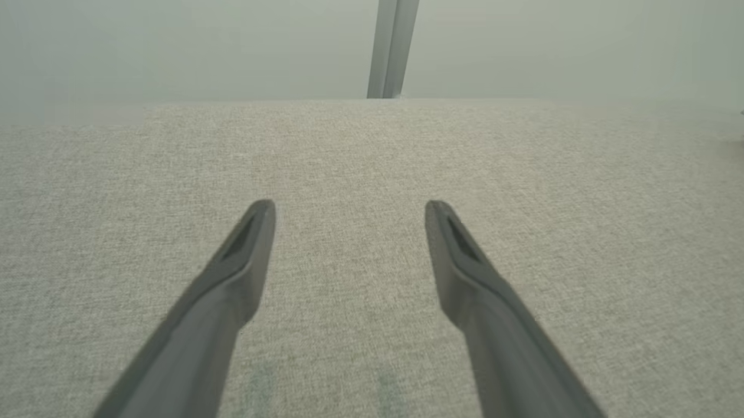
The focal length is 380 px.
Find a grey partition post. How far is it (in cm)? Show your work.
Pixel: (388, 38)
Endpoints: (378, 10), (416, 15)
Span in the image = √((416 − 378)² + (15 − 10)²) = 38 px
Actual span ≈ 6.5 cm
Distance from the camera = focal length × actual span ÷ span in the image = 380 × 6.5 ÷ 38 = 65.0 cm
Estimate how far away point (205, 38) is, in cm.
56.8
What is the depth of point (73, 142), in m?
0.251
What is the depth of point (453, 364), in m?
0.151
